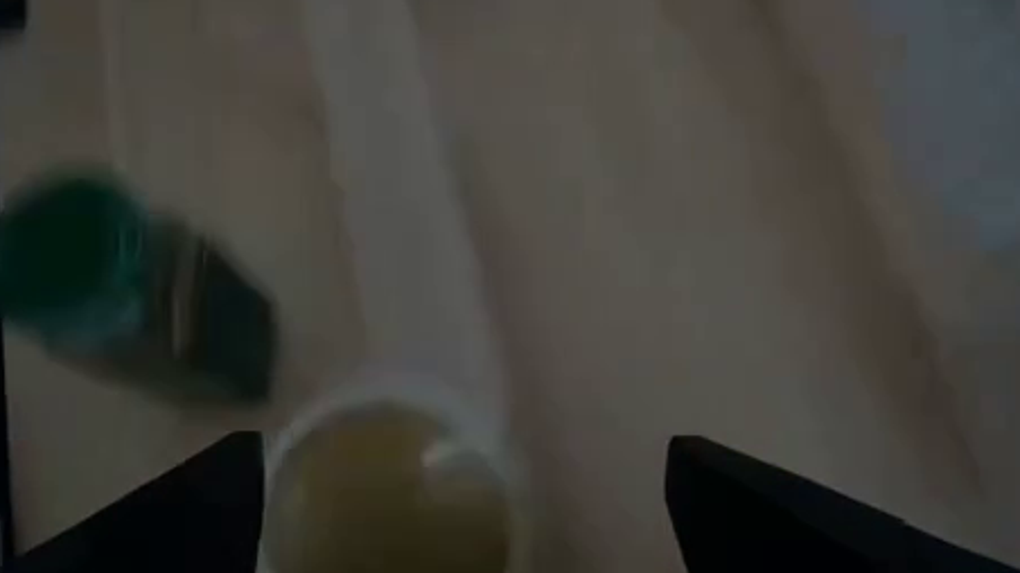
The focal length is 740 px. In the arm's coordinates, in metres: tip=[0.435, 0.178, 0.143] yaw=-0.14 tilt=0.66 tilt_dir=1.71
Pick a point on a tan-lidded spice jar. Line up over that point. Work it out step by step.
Tan-lidded spice jar: at (391, 533)
Going straight down, the gripper lands at: (503, 480)
Error right in the picture ≈ -0.022 m
Error up in the picture ≈ -0.010 m
Picture right, in the arm's axes = (cos(yaw), sin(yaw)) = (cos(-0.14), sin(-0.14)) = (0.990, -0.140)
Picture up, in the arm's axes = (-sin(yaw), cos(yaw)) = (0.140, 0.990)
Move = error right * picture right + error up * picture up = -0.022 * (0.990, -0.140) + (-0.010) * (0.140, 0.990) = (-0.023, -0.007) m
Target = tip + move = (0.435, 0.178) + (-0.023, -0.007) = (0.412, 0.171) m
Length of the move = sqrt((-0.023)^2 + (-0.007)^2) = 0.024 m
Lined up already (within 0.02 m)? 0.024 >= 0.02, so no
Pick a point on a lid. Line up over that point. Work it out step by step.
Lid: at (64, 256)
Going straight down, the gripper lands at: (503, 480)
Error right in the picture ≈ -0.109 m
Error up in the picture ≈ 0.057 m
Picture right, in the arm's axes = (cos(yaw), sin(yaw)) = (cos(-0.14), sin(-0.14)) = (0.990, -0.140)
Picture up, in the arm's axes = (-sin(yaw), cos(yaw)) = (0.140, 0.990)
Move = error right * picture right + error up * picture up = -0.109 * (0.990, -0.140) + 0.057 * (0.140, 0.990) = (-0.100, 0.072) m
Target = tip + move = (0.435, 0.178) + (-0.100, 0.072) = (0.335, 0.250) m
Length of the move = sqrt((-0.100)^2 + 0.072^2) = 0.123 m
Lined up already (within 0.02 m)? 0.123 >= 0.02, so no
